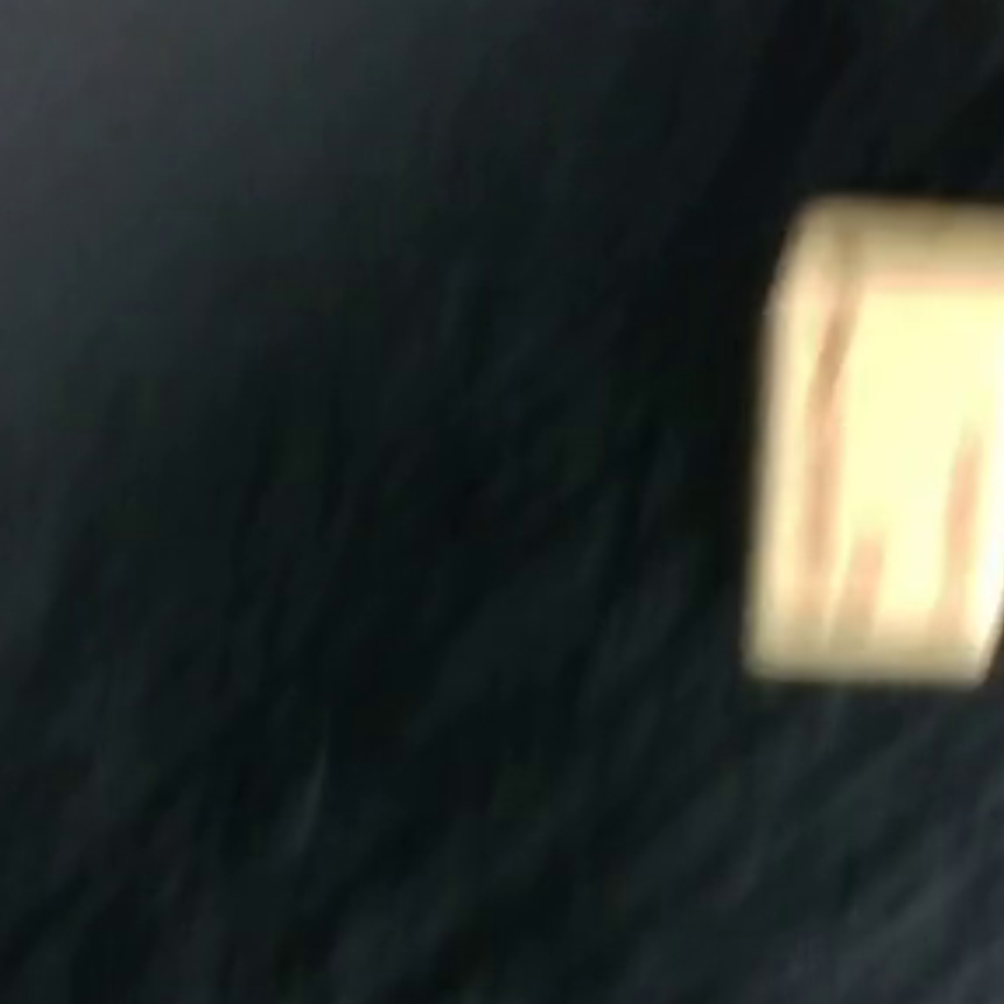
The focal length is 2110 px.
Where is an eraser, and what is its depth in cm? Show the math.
Pixel: (900, 442)
Opposite edges: (879, 684), (912, 199)
Size in the image = √((912 - 879)² + (684 - 199)²) = 486 px
Actual size ≈ 4.4 cm
Depth = focal length × actual size / size in the image = 2110 × 4.4 / 486 = 19.1 cm
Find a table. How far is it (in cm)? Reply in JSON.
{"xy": [61, 687], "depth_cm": 20.3}
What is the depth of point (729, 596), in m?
0.20
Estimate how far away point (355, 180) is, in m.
0.20
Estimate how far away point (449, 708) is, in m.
0.20
